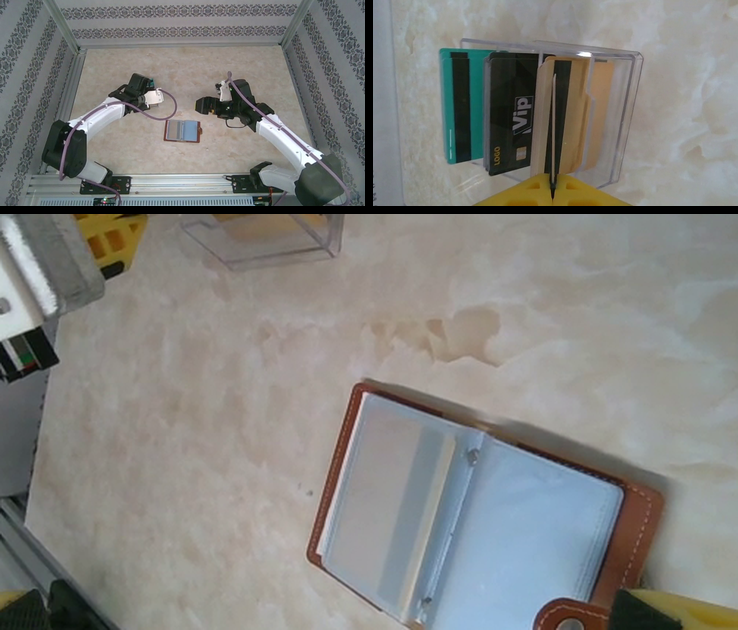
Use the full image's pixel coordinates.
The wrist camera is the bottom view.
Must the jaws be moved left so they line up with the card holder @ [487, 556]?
No
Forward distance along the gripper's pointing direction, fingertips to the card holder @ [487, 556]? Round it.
Approx. 12 cm
